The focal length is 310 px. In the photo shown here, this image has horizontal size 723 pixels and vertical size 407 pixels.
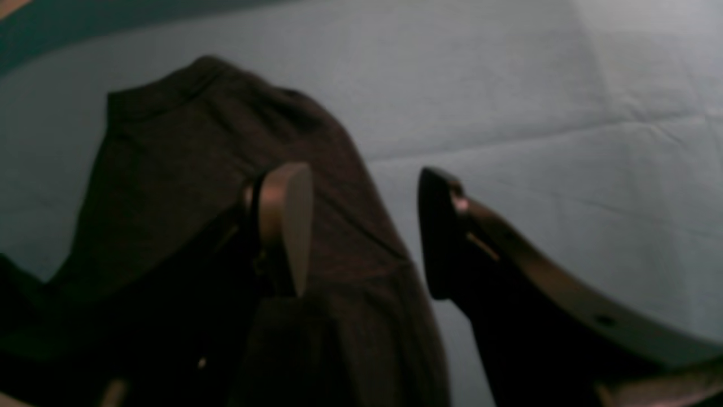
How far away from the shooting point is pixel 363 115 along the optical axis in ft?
0.75

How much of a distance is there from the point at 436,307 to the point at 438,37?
0.20 metres

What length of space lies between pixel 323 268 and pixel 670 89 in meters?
0.27

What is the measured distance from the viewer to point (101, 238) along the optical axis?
0.22 m

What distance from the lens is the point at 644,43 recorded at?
0.729ft

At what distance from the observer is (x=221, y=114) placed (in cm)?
23.8

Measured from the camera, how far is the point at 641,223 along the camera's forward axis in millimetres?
191

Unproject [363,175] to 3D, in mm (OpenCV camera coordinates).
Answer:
(1, -20, 216)

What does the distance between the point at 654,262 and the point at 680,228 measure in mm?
28

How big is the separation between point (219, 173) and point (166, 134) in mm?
59

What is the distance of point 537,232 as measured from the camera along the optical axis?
196 mm

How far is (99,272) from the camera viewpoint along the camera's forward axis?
0.21m

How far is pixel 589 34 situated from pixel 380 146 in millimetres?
178

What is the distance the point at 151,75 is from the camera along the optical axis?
25.5 cm

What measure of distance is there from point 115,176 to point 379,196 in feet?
0.66

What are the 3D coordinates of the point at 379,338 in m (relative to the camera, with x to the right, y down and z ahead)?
(0.011, 0.081, 0.188)

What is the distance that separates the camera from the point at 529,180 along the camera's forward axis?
20.5 centimetres

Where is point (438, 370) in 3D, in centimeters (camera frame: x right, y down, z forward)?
(4.5, 9.8, 18.1)
